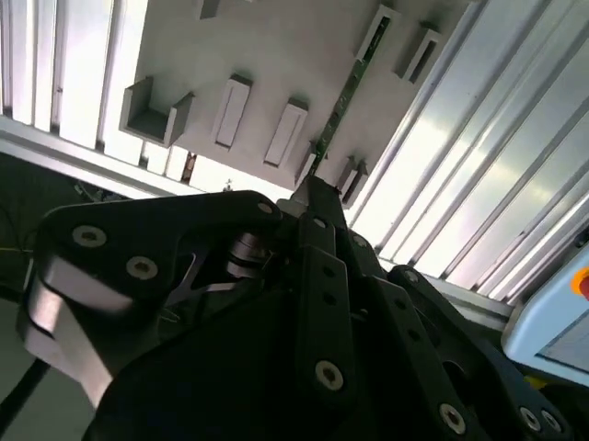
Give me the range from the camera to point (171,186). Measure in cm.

approx. 34.2 centimetres

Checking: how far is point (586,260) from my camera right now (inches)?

approx. 12.8 inches

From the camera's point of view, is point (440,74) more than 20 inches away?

nope

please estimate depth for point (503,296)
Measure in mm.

approx. 392 millimetres

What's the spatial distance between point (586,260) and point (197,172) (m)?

approx. 0.361 metres

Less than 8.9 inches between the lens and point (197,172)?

nope

